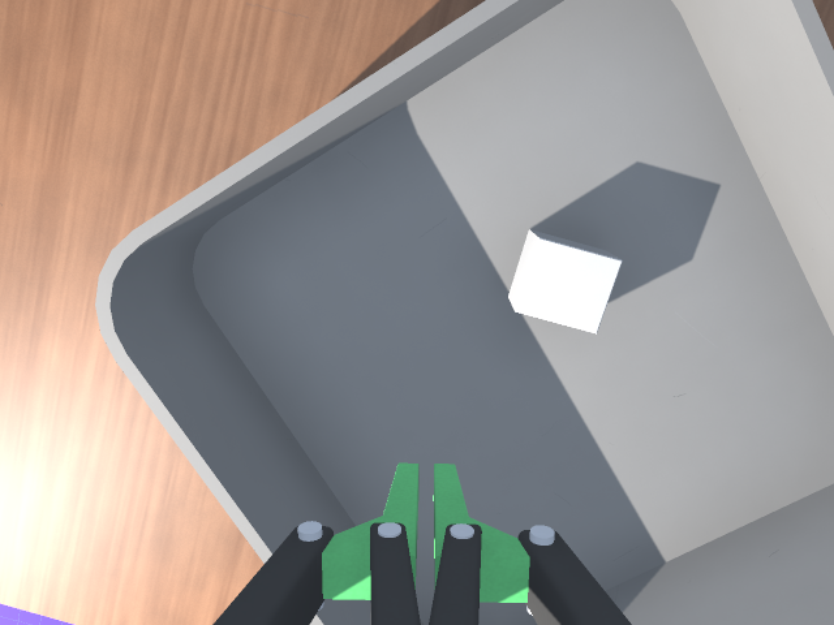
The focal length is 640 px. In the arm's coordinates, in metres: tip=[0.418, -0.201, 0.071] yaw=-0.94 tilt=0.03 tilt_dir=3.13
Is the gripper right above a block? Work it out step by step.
Block: at (563, 281)
Going straight down, the gripper lands at: (434, 324)
Gap right in the image ~ 0.053 m
Gap up in the image ~ 0.027 m
Image right, in the arm's axes = (cos(yaw), sin(yaw)) = (cos(-0.94), sin(-0.94)) = (0.590, -0.808)
Image up, in the arm's axes = (-sin(yaw), cos(yaw)) = (0.808, 0.590)
Move = gap right * image right + gap up * image up = 0.053 * (0.590, -0.808) + 0.027 * (0.808, 0.590) = (0.053, -0.027) m
Goal = tip + move = (0.418, -0.201) + (0.053, -0.027) = (0.471, -0.228) m
Distance to move = sqrt(0.053**2 + (-0.027)**2) = 0.059 m
Lined up (within 0.02 m)? 0.059 >= 0.02, so no
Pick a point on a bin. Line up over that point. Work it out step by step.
Bin: at (430, 347)
Going straight down, the gripper lands at: (434, 324)
Gap right in the image ~ -0.001 m
Gap up in the image ~ -0.012 m
Image right, in the arm's axes = (cos(yaw), sin(yaw)) = (cos(-0.94), sin(-0.94)) = (0.590, -0.808)
Image up, in the arm's axes = (-sin(yaw), cos(yaw)) = (0.808, 0.590)
Move = gap right * image right + gap up * image up = -0.001 * (0.590, -0.808) + (-0.012) * (0.808, 0.590) = (-0.010, -0.006) m
Goal = tip + move = (0.418, -0.201) + (-0.010, -0.006) = (0.408, -0.207) m
Distance to move = sqrt((-0.010)**2 + (-0.006)**2) = 0.012 m
Already lined up (within 0.02 m)? 0.012 < 0.02, so yes
